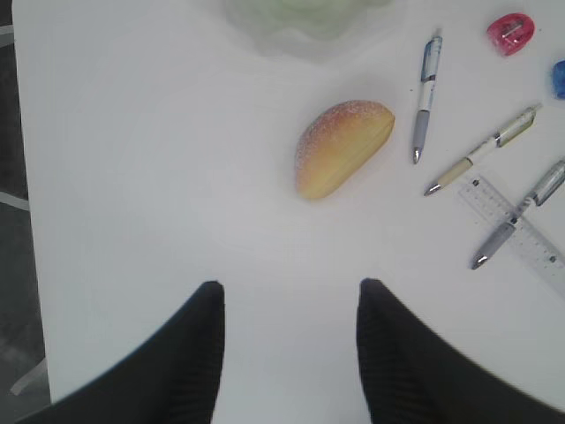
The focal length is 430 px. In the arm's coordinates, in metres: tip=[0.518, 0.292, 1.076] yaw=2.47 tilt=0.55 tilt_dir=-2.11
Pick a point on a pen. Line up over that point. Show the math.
Pen: pixel (523, 123)
Where the gripper would land: (310, 286)
Offset right in the picture ≈ 0.208 m
Offset up in the picture ≈ 0.161 m
Picture right, in the arm's axes = (cos(yaw), sin(yaw)) = (cos(2.47), sin(2.47)) = (-0.783, 0.622)
Picture up, in the arm's axes = (-sin(yaw), cos(yaw)) = (-0.622, -0.783)
Move = offset right * picture right + offset up * picture up = 0.208 * (-0.783, 0.622) + 0.161 * (-0.622, -0.783) = (-0.263, 0.003) m
Target = tip + move = (0.518, 0.292) + (-0.263, 0.003) = (0.255, 0.295) m
Length of the move = sqrt((-0.263)^2 + 0.003^2) = 0.263 m
Already lined up (within 0.02 m)? 0.263 >= 0.02, so no
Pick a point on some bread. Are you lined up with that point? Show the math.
Bread: pixel (354, 128)
Where the gripper would land: (310, 286)
Offset right in the picture ≈ 0.040 m
Offset up in the picture ≈ 0.141 m
Picture right, in the arm's axes = (cos(yaw), sin(yaw)) = (cos(2.47), sin(2.47)) = (-0.783, 0.622)
Picture up, in the arm's axes = (-sin(yaw), cos(yaw)) = (-0.622, -0.783)
Move = offset right * picture right + offset up * picture up = 0.040 * (-0.783, 0.622) + 0.141 * (-0.622, -0.783) = (-0.119, -0.086) m
Target = tip + move = (0.518, 0.292) + (-0.119, -0.086) = (0.399, 0.206) m
Length of the move = sqrt((-0.119)^2 + (-0.086)^2) = 0.147 m
Lined up (within 0.02 m)? 0.147 >= 0.02, so no
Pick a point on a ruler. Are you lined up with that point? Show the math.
Ruler: pixel (528, 243)
Where the gripper would land: (310, 286)
Offset right in the picture ≈ 0.204 m
Offset up in the picture ≈ 0.044 m
Picture right, in the arm's axes = (cos(yaw), sin(yaw)) = (cos(2.47), sin(2.47)) = (-0.783, 0.622)
Picture up, in the arm's axes = (-sin(yaw), cos(yaw)) = (-0.622, -0.783)
Move = offset right * picture right + offset up * picture up = 0.204 * (-0.783, 0.622) + 0.044 * (-0.622, -0.783) = (-0.187, 0.092) m
Target = tip + move = (0.518, 0.292) + (-0.187, 0.092) = (0.331, 0.384) m
Length of the move = sqrt((-0.187)^2 + 0.092^2) = 0.208 m
Lined up (within 0.02 m)? 0.208 >= 0.02, so no
